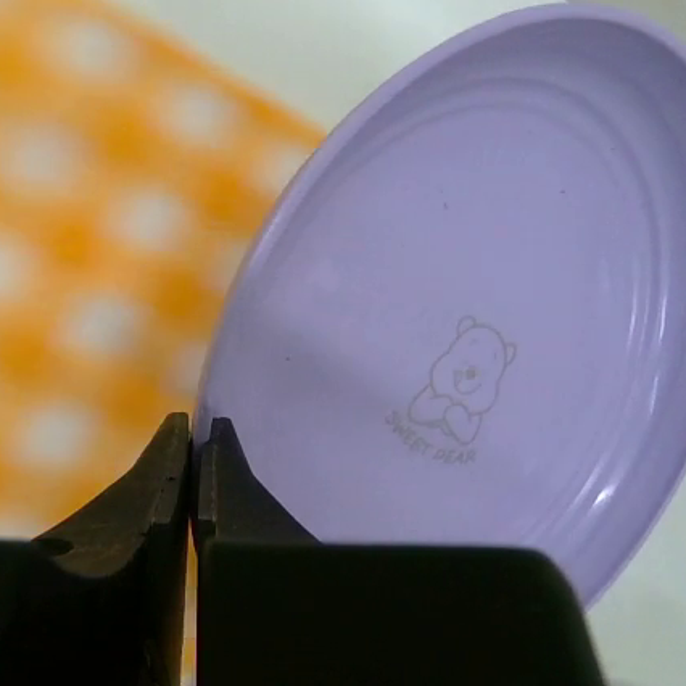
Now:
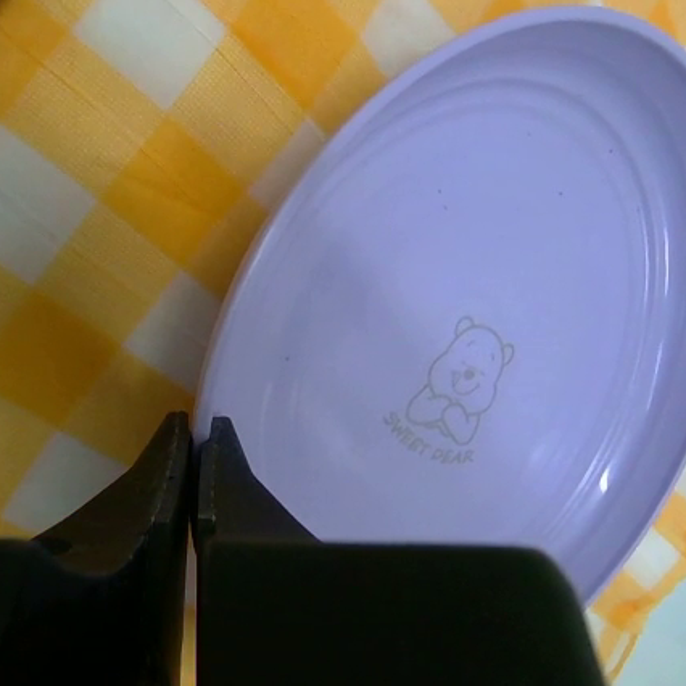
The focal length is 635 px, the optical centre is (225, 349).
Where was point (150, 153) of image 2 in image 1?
out of view
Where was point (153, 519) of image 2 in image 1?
on the gripper
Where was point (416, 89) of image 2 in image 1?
moved
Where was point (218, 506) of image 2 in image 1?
on the gripper
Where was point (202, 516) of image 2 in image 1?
on the gripper
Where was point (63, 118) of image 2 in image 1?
out of view
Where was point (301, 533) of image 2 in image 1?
on the gripper
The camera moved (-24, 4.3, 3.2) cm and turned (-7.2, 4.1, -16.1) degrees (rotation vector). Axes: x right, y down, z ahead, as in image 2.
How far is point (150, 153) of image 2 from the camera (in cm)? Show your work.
In image 1: out of view, so can't triangulate
Estimated depth ≈ 14.6 cm
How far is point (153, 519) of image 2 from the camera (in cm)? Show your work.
In image 1: it moves with the camera, so can't triangulate
Estimated depth ≈ 8.5 cm
